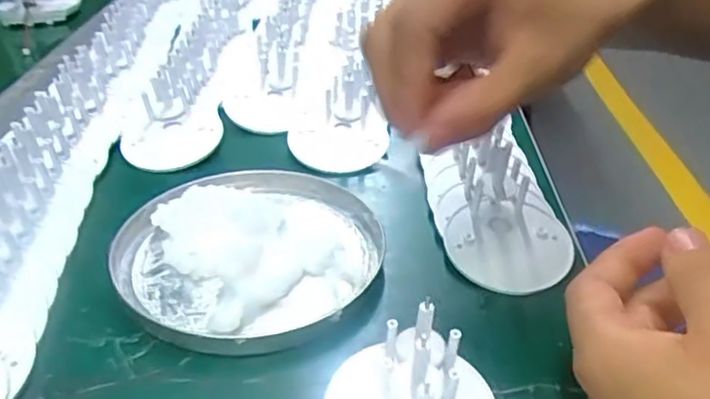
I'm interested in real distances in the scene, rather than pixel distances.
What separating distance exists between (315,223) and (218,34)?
0.272m

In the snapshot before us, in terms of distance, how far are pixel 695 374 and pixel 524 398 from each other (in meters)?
0.078

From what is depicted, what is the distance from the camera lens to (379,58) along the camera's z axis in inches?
9.60

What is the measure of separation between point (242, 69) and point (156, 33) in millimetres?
97

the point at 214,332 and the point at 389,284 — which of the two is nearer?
the point at 214,332

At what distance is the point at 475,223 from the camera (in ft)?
1.073

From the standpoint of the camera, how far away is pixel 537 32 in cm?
23.8

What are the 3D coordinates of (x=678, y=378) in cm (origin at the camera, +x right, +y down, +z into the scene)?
(9.2, 5.1, 17.9)

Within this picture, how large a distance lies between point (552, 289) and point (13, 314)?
23.6cm

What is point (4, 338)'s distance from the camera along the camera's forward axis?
25.0 centimetres

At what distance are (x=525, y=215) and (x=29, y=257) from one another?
0.805 ft

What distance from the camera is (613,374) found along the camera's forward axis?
0.191 m

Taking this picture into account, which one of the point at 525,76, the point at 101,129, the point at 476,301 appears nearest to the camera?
the point at 525,76

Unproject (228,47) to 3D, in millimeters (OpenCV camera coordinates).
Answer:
(-108, -130, 540)

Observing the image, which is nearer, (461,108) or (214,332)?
(461,108)

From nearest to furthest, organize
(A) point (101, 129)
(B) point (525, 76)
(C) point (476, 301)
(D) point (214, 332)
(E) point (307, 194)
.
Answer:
(B) point (525, 76) → (D) point (214, 332) → (C) point (476, 301) → (E) point (307, 194) → (A) point (101, 129)

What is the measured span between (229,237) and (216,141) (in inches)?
4.15

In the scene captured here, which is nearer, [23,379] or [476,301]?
[23,379]

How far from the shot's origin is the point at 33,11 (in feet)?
2.047

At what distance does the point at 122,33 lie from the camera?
51.2cm

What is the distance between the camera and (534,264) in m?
0.307

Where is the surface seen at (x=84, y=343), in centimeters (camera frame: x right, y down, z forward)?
(-11.4, 6.1, 26.5)

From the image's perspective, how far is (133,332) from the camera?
0.270 meters
